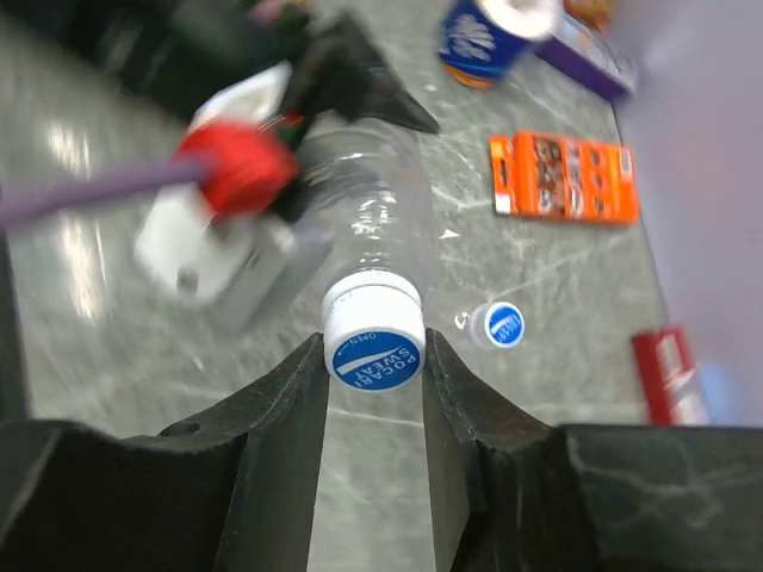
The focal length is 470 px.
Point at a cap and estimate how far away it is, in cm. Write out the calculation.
Pixel: (374, 340)
Endpoints: (371, 270), (377, 392)
Apparent span = √((377 − 371)² + (392 − 270)²) = 122 px
Physical span ≈ 3.5 cm
Depth = focal length × physical span ÷ apparent span = 470 × 3.5 ÷ 122 = 13.5 cm
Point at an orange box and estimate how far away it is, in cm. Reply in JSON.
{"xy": [557, 178], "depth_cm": 56.5}
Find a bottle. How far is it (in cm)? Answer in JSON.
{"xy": [372, 267], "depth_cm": 13.7}
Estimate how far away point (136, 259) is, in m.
0.428
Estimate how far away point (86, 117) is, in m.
0.430
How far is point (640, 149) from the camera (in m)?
0.636
